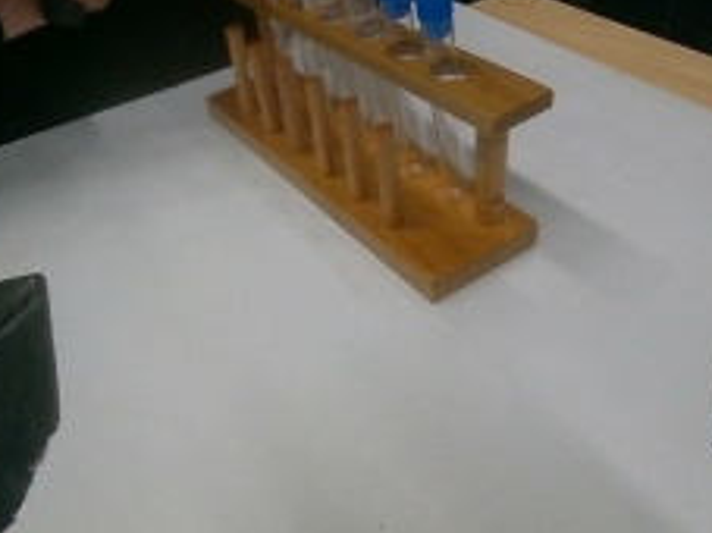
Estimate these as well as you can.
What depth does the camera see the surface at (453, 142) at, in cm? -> 33.7cm
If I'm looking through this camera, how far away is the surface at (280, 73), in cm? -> 38.7cm
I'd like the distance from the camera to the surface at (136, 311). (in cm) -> 33.2cm
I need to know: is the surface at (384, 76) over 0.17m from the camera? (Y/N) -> Y
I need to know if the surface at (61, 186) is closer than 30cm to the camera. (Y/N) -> N
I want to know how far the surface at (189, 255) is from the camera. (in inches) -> 14.2in
